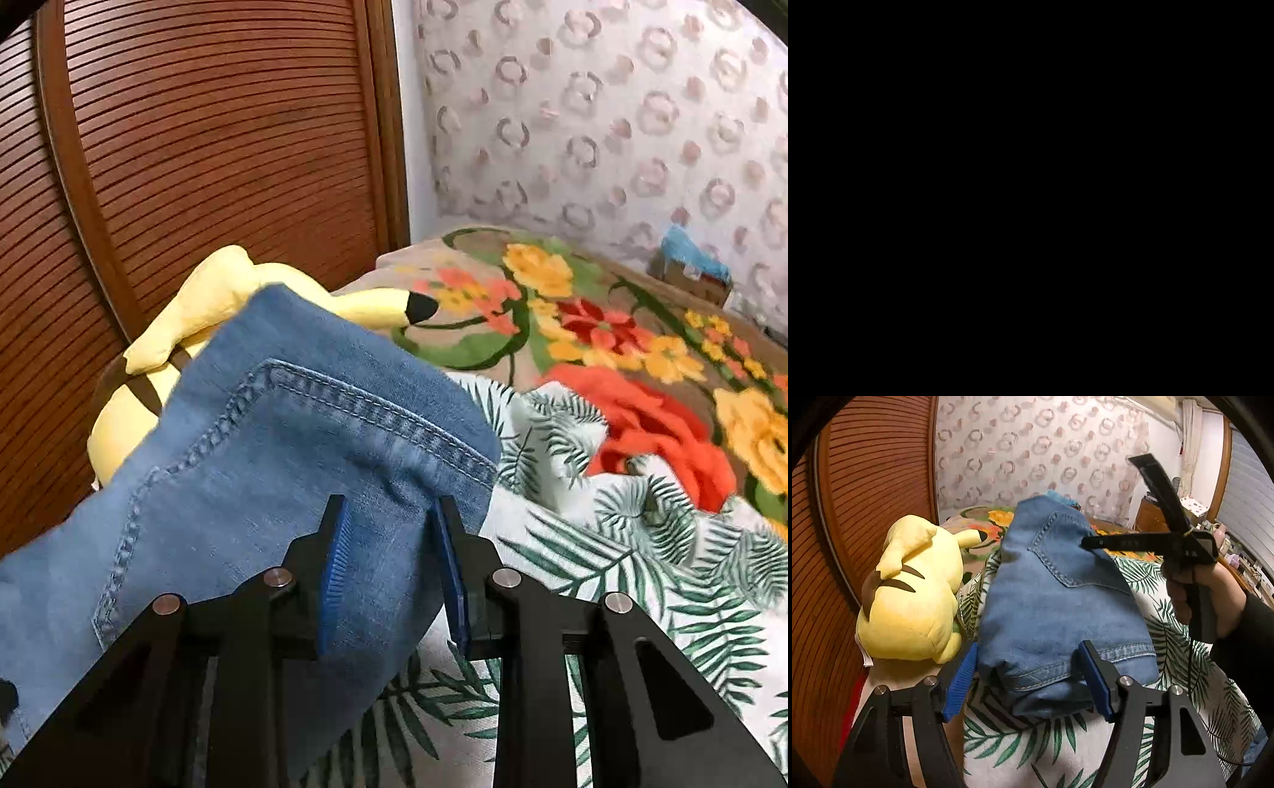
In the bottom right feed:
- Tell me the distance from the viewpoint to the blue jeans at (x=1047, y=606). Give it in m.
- approx. 0.143 m
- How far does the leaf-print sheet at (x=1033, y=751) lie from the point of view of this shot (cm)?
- approx. 10.3 cm
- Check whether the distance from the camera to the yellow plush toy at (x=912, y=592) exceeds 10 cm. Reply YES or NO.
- YES
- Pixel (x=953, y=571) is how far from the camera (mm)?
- approx. 442 mm
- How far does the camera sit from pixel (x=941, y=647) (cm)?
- approx. 32.3 cm
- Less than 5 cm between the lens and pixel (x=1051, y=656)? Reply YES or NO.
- NO
